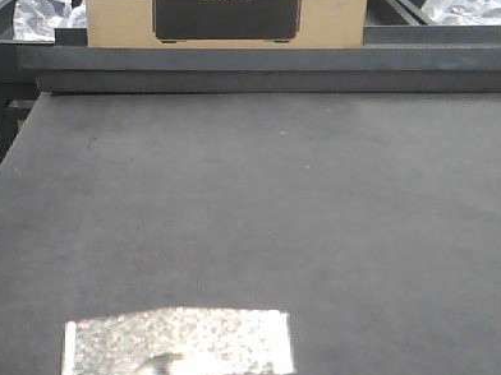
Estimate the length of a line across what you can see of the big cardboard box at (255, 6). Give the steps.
Physical span ≈ 43.5 cm
Opposite edges: (88, 6), (364, 6)
Apparent span = 364 − 88 = 276 px
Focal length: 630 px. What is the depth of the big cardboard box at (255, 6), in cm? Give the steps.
Distance from the camera = focal length × physical span ÷ apparent span = 630 × 43.5 ÷ 276 = 99.3 cm
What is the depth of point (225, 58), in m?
1.029
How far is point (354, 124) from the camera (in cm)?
95.7
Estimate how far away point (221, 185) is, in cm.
80.4
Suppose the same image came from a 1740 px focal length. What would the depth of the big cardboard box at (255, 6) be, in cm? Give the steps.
Distance from the camera = focal length × physical span ÷ apparent span = 1740 × 43.5 ÷ 276 = 274.2 cm
